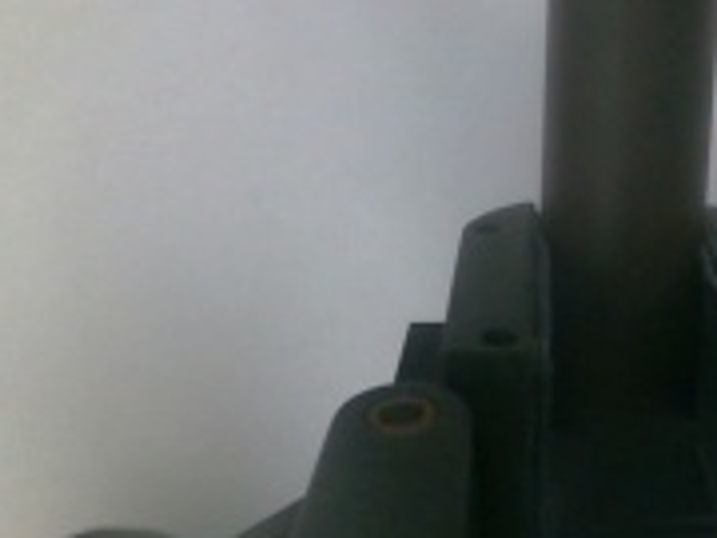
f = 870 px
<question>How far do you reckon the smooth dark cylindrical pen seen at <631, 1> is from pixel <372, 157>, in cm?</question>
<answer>12.1</answer>
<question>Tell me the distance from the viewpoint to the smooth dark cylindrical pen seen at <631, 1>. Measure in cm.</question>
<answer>6.8</answer>
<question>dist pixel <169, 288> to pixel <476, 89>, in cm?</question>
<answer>7.7</answer>
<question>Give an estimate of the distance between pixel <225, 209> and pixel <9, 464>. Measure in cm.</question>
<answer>6.6</answer>
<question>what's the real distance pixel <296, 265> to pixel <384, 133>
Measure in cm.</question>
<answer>3.3</answer>
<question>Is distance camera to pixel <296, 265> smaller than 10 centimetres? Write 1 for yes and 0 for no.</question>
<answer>0</answer>
